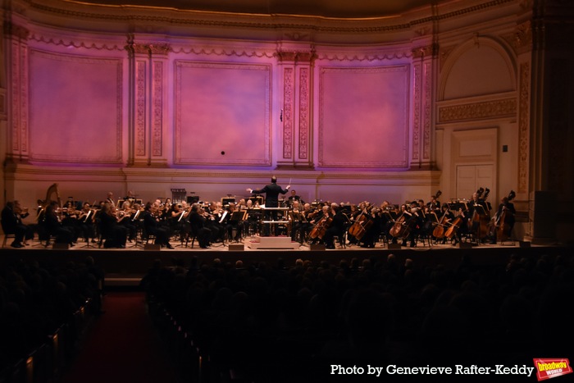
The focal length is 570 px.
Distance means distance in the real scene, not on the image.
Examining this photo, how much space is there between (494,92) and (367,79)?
4703 millimetres

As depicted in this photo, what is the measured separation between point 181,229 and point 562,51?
11.2m

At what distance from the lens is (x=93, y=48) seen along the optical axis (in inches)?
746

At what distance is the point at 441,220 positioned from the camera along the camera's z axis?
1390 cm

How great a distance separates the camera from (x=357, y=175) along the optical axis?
20.0 meters

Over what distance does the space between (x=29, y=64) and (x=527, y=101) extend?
15.0 m

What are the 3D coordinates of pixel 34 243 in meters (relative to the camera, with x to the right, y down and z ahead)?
(-6.30, 1.29, 14.18)

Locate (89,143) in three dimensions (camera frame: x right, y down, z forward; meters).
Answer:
(-6.63, -1.63, 19.08)

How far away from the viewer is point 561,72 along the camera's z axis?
1539cm

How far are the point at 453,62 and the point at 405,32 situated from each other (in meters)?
2.33

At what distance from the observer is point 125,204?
14.8 metres

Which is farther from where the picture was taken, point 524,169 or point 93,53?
point 93,53

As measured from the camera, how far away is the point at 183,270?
746cm

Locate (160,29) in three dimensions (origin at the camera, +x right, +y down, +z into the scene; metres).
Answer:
(-4.22, -5.41, 18.92)

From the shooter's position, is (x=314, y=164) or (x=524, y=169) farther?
(x=314, y=164)

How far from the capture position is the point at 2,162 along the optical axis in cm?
1688

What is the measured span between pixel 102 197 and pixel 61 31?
5.53 metres

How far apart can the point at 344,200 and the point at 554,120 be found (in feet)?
24.2

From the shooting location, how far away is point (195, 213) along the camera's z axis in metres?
13.2

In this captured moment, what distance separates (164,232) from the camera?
12.7 metres
